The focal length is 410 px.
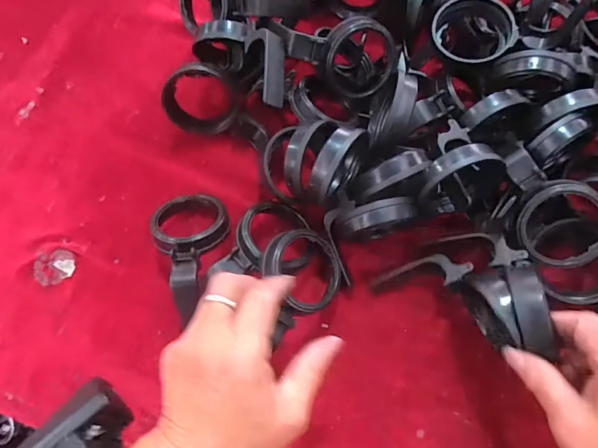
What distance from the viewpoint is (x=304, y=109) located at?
0.380m

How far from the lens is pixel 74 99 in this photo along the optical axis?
467 mm

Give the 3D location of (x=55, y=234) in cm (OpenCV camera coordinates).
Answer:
(-24.9, 1.1, 41.9)

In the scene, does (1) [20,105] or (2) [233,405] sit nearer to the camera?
(2) [233,405]

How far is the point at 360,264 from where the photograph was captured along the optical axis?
37.5cm

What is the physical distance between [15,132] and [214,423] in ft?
1.373

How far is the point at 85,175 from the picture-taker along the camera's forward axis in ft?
1.415

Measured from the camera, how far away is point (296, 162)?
32.8 centimetres

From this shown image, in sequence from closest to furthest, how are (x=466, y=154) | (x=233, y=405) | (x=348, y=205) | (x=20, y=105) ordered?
(x=233, y=405) < (x=466, y=154) < (x=348, y=205) < (x=20, y=105)

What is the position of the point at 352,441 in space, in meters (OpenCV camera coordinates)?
(0.045, 0.183, 0.344)

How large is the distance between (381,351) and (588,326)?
0.164 meters

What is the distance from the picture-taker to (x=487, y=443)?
32.9 centimetres

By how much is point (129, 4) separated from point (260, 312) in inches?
17.85

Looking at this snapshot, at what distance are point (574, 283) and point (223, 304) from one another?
1.057 ft

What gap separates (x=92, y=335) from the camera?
384 mm

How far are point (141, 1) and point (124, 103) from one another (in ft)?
0.488

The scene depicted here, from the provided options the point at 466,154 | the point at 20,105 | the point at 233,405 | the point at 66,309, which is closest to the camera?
the point at 233,405

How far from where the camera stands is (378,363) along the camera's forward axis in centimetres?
36.1

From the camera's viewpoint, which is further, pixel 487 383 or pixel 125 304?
pixel 125 304

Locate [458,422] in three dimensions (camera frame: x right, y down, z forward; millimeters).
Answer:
(132, 164, 338)

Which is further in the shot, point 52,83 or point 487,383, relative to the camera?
point 52,83

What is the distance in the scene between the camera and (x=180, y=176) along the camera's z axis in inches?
16.62

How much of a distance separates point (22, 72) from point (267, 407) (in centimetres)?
48.4
